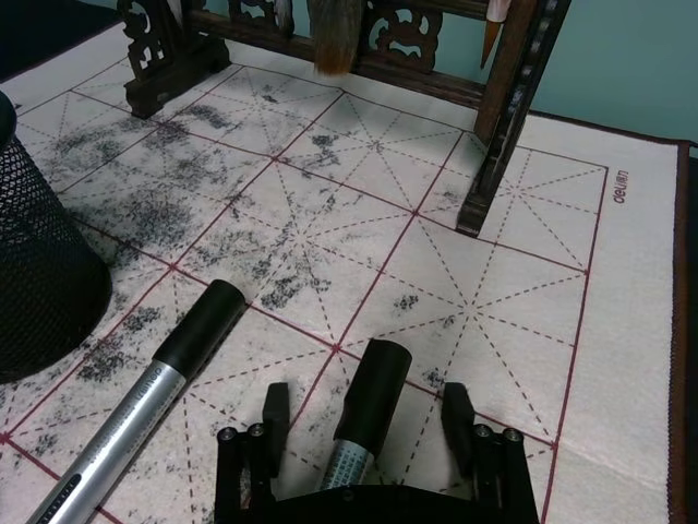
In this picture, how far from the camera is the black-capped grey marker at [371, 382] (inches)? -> 7 inches
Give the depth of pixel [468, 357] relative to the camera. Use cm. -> 20 centimetres
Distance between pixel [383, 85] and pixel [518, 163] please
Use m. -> 0.13 metres
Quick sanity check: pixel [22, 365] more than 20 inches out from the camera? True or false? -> false
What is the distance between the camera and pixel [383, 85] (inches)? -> 14 inches
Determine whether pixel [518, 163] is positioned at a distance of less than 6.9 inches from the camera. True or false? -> false
